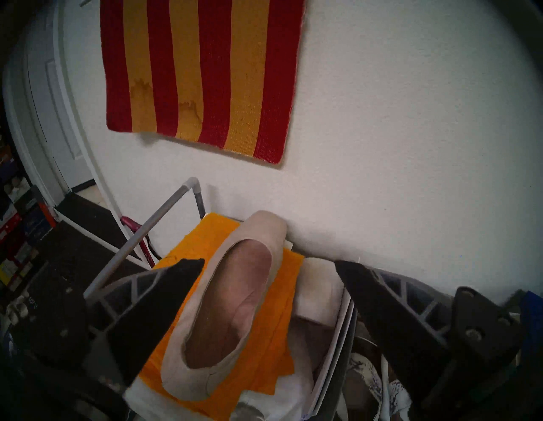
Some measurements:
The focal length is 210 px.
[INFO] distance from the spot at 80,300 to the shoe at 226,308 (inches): 8.1
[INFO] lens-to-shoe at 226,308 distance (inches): 9.3
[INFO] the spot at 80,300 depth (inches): 2.0
